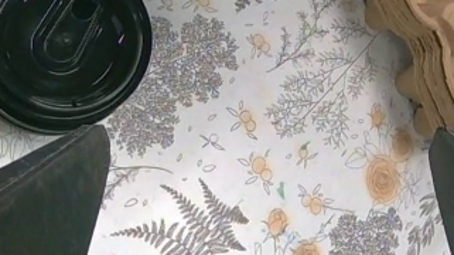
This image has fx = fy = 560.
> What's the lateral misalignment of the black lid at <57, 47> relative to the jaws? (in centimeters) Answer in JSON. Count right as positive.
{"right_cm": -11.7}
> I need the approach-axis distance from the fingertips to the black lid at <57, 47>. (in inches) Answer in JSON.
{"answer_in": 4.7}
